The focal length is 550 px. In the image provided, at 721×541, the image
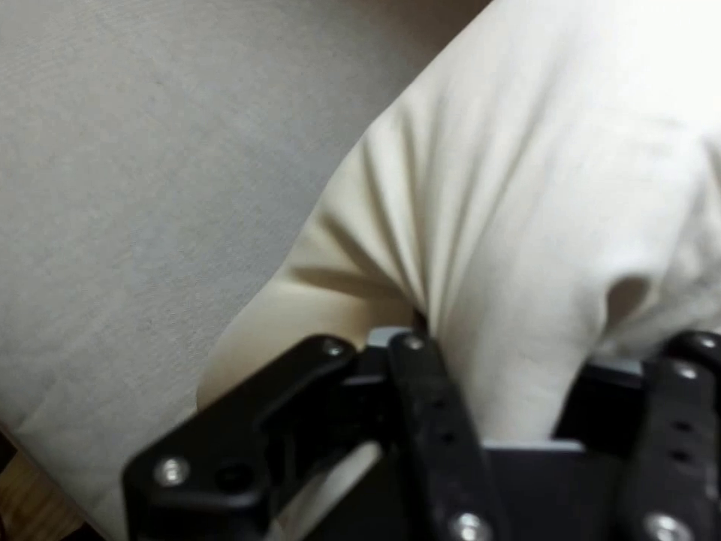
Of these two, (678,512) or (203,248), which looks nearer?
(678,512)

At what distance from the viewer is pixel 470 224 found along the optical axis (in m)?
0.131

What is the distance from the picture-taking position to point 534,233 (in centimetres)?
12.1

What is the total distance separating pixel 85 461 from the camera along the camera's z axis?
0.443 metres

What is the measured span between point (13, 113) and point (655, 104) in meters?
0.539

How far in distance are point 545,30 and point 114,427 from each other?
439mm

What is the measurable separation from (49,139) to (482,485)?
0.524 m

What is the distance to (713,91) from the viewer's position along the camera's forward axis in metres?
0.119

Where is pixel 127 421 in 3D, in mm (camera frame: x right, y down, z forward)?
(-194, 125, 445)

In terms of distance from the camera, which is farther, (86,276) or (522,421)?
(86,276)

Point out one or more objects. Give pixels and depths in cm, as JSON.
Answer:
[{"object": "cream-white pillow", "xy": [512, 188], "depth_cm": 12.8}]

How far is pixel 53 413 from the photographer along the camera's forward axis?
44.7 centimetres

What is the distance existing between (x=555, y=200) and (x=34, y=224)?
0.480 metres

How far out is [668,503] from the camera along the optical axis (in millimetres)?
76

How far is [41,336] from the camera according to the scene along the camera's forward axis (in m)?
0.455

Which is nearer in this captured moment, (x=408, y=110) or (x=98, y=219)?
(x=408, y=110)

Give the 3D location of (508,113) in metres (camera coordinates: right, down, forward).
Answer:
(0.035, -0.037, 0.134)

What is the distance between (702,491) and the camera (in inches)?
3.14
